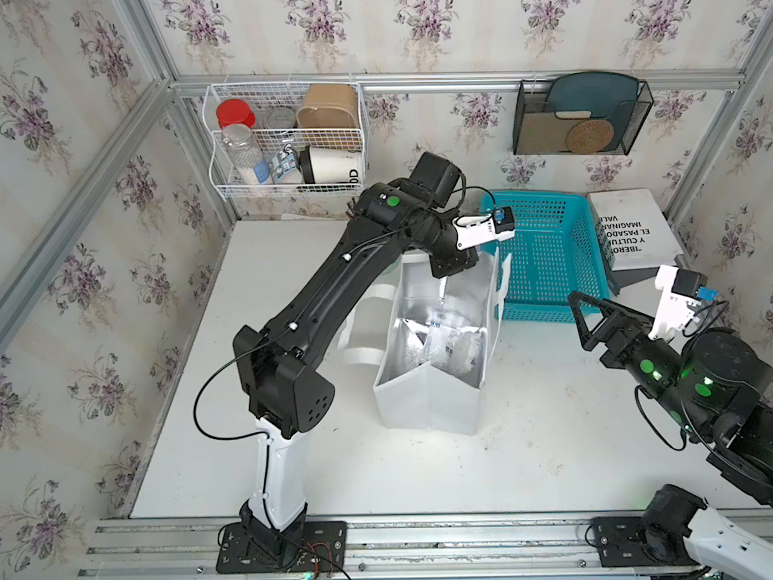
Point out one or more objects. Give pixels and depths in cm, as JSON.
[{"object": "teal plate in organizer", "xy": [597, 96], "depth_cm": 94.5}, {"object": "red lid jar", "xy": [231, 111], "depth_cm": 94.0}, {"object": "clear plastic bottle", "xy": [243, 156], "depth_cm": 93.3}, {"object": "round cork coaster", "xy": [584, 136], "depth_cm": 99.3}]
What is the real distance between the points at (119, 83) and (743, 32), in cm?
119.3
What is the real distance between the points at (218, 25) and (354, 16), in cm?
26.5
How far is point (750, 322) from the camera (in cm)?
99.8
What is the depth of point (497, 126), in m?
1.084
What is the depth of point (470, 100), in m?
1.037
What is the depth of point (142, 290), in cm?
91.0
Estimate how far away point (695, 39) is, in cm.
93.0
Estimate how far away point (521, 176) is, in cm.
119.3
